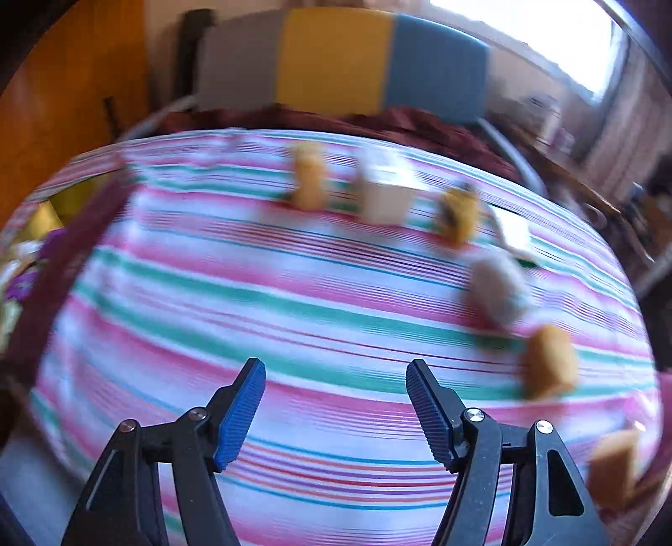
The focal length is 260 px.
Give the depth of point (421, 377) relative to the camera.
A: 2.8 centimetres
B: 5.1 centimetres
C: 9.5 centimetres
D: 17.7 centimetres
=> C
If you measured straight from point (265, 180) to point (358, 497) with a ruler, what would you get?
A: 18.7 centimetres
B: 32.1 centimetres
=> B
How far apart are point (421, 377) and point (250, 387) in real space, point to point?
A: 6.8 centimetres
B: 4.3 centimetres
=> A
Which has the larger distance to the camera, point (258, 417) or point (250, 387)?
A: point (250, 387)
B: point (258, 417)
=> B
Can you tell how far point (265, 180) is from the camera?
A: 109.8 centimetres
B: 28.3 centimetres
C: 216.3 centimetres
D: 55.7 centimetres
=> B
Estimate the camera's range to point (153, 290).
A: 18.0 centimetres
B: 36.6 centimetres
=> A
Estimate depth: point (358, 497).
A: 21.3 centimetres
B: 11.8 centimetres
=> B
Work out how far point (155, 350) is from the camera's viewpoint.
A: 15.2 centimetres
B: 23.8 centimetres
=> A
